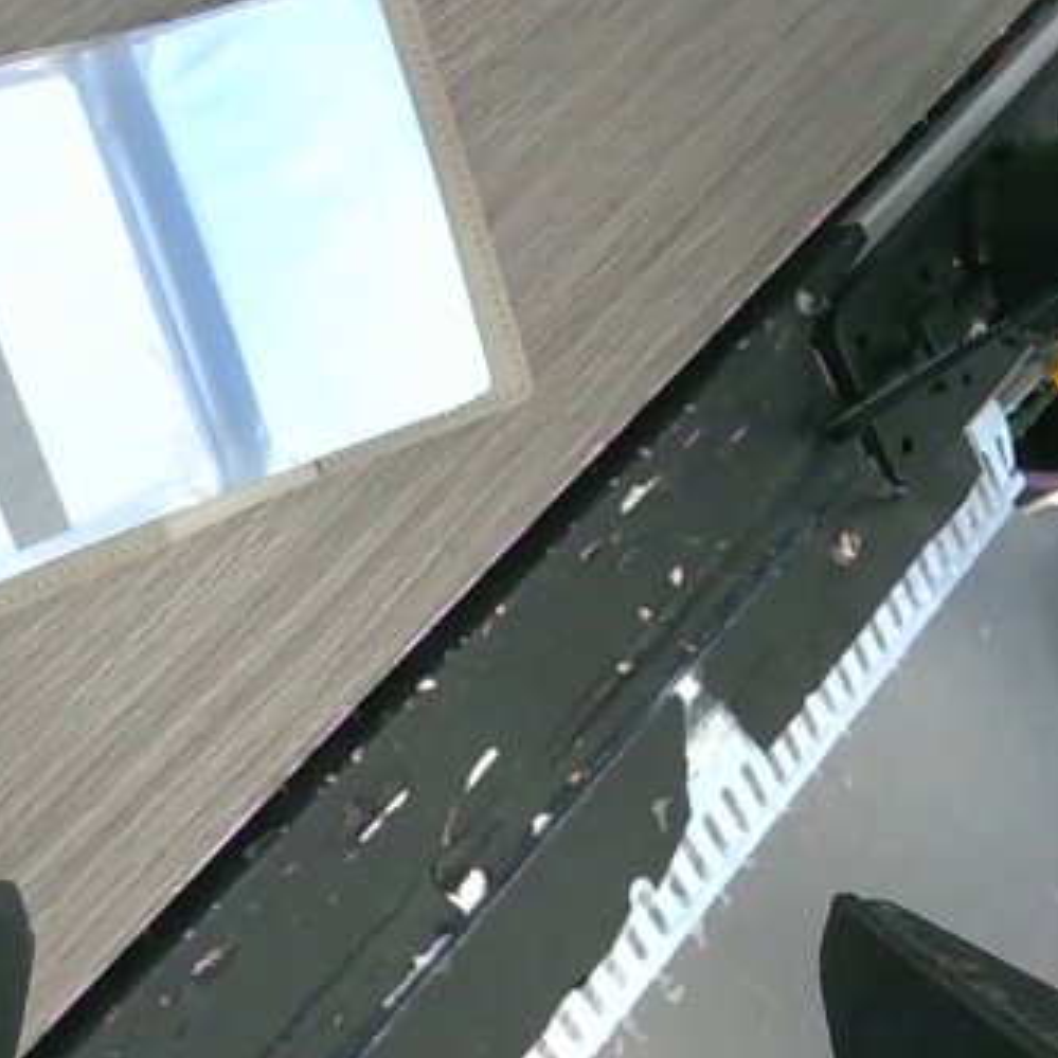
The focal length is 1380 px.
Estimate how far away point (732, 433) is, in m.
0.42
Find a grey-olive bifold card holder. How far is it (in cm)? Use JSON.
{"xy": [122, 252], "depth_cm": 28.8}
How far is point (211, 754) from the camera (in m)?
0.33
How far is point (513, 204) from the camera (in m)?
0.36
